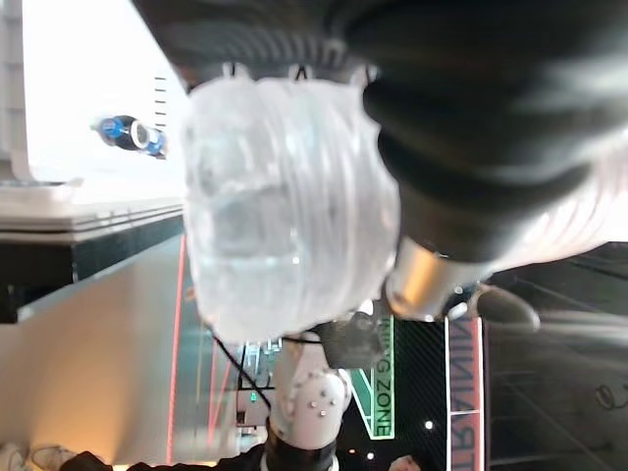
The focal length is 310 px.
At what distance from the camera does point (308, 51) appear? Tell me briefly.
Maybe 2.9 inches.
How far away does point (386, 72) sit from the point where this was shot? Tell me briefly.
2.4 inches.
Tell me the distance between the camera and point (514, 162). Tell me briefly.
2.4 inches from the camera.
